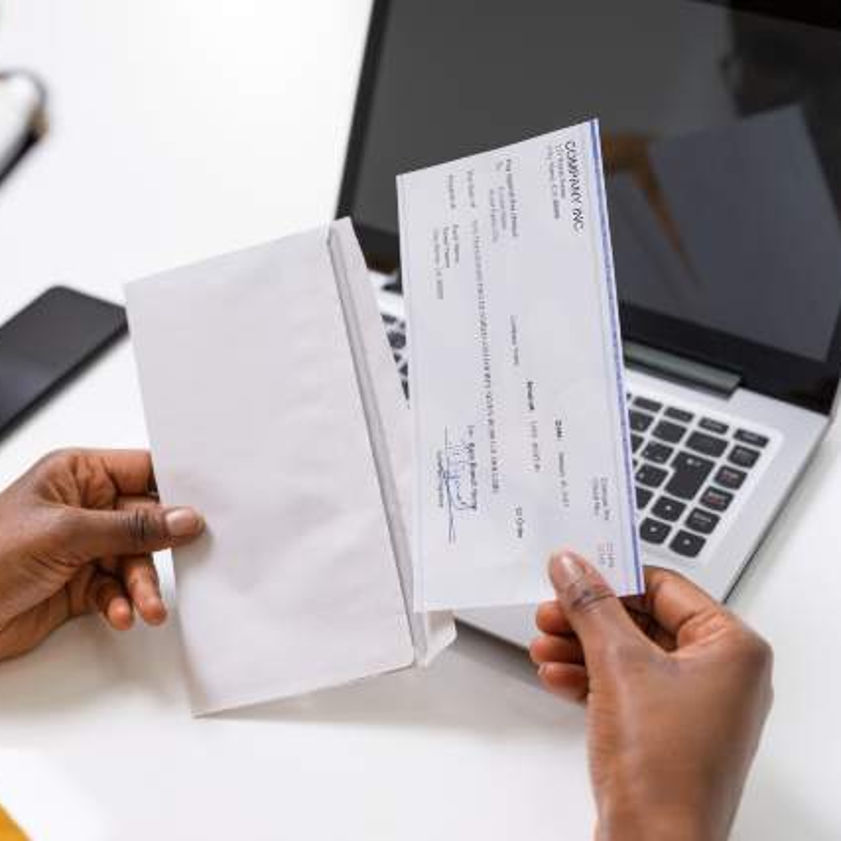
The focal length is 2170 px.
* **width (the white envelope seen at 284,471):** 0.129 m
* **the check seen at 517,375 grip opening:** 0.099 m
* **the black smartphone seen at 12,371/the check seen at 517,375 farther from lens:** The black smartphone
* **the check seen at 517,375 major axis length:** 0.216 m
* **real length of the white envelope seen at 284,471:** 0.223 m
